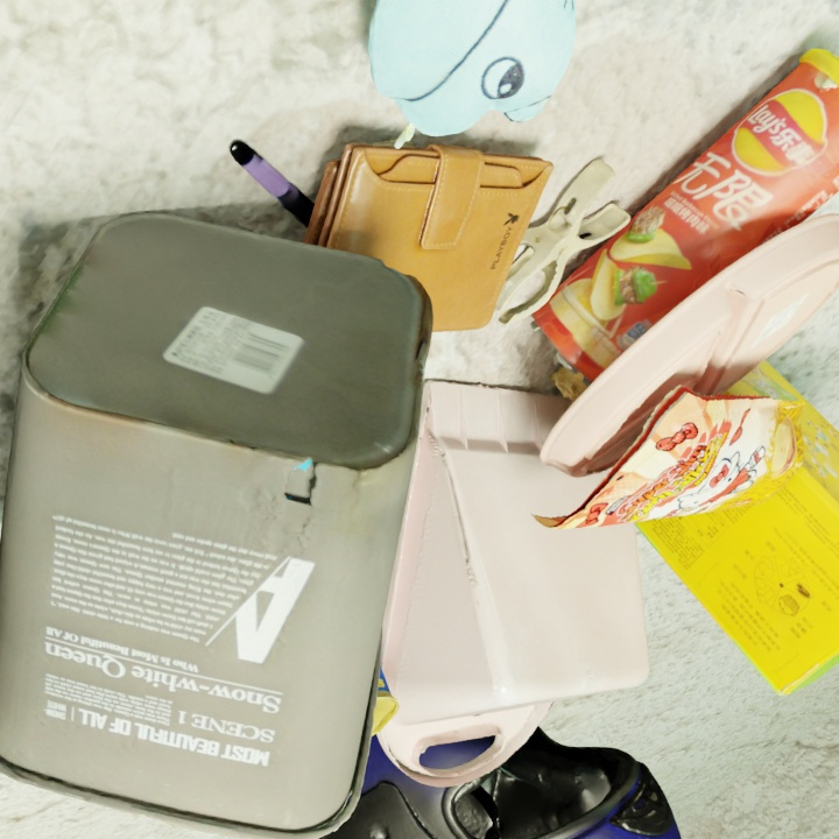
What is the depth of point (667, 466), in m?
0.656
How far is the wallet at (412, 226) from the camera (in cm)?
54.9
